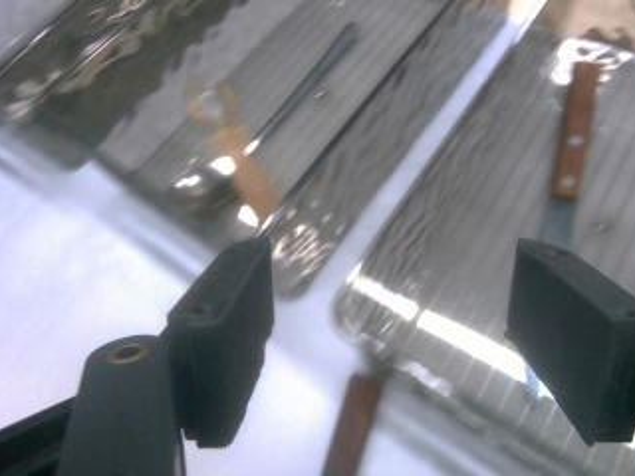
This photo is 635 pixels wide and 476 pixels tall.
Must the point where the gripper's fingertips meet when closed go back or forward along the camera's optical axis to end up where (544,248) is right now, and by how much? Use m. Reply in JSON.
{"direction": "back", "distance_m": 0.022}

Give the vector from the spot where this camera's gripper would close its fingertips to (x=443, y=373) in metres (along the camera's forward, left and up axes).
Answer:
(0.094, -0.043, -0.059)

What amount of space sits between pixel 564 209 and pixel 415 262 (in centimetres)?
8.9

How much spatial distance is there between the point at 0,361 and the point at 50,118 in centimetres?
14.1

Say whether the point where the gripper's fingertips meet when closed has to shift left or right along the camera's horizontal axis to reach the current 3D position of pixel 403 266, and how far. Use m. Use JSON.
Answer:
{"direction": "right", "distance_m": 0.025}

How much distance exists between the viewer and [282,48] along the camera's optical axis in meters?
0.323

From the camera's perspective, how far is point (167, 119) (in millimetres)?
299

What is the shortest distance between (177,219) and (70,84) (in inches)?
4.15

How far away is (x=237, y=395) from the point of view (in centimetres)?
7.7

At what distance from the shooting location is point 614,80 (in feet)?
0.850

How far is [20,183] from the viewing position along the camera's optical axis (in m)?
0.315

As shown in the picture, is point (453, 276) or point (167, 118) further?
point (167, 118)

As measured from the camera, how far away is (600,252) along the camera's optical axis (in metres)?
0.215

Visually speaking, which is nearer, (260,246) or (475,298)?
(260,246)

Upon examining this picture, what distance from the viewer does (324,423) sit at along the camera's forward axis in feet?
0.681

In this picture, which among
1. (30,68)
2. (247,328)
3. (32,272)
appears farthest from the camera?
(32,272)

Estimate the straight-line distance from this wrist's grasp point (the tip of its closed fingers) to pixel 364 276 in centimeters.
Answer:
5.3

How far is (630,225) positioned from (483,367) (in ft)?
0.374

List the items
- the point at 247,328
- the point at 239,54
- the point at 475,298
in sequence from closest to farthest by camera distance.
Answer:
the point at 247,328
the point at 475,298
the point at 239,54

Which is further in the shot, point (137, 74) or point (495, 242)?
point (137, 74)

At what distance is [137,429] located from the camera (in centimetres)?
5.3

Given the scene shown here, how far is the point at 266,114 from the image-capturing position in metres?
0.298

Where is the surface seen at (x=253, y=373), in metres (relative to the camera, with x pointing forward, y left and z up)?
(0.086, 0.012, -0.027)

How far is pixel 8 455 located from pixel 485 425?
18.4 centimetres

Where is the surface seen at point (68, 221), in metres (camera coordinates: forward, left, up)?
(0.292, 0.160, 0.011)

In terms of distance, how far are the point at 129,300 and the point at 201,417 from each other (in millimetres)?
206

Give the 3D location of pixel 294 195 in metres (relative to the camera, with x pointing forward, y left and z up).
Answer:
(0.177, 0.009, 0.017)
